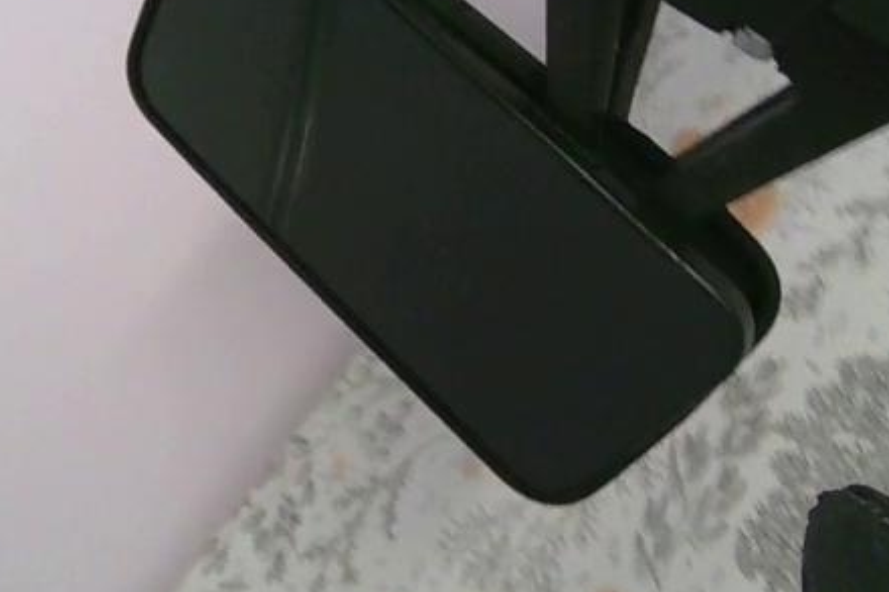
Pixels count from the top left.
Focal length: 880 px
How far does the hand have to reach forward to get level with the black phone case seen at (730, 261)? 7.2 centimeters ahead.
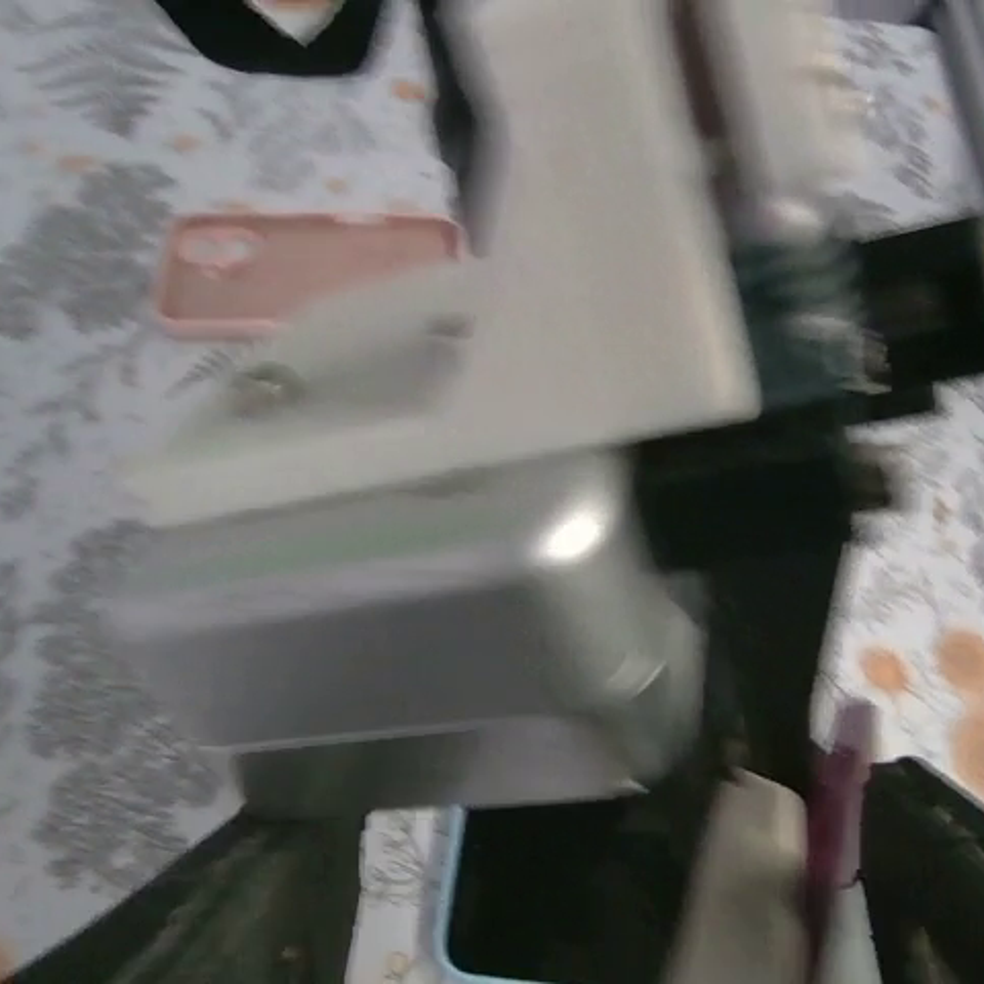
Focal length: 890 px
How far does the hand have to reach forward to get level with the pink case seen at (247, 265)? 39.4 centimeters ahead.
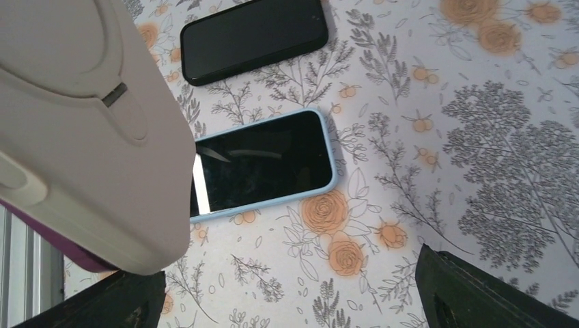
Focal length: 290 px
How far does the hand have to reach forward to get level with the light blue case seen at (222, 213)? 13.5 centimeters ahead.
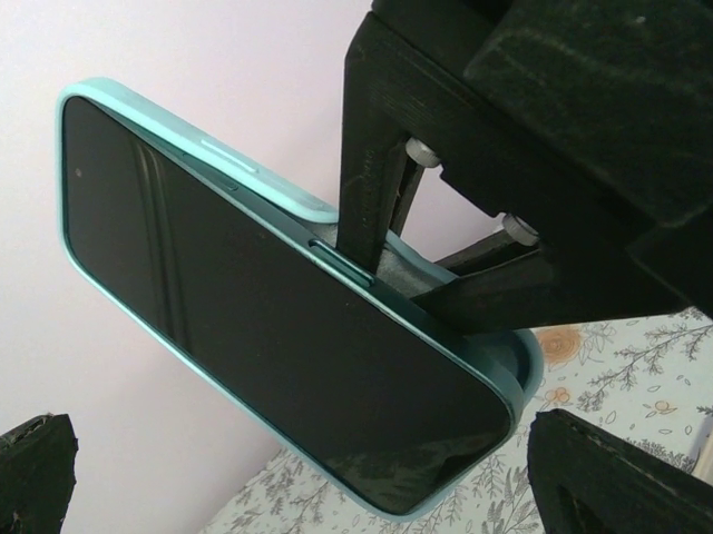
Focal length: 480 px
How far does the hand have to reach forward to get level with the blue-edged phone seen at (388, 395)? 2.2 centimeters ahead.
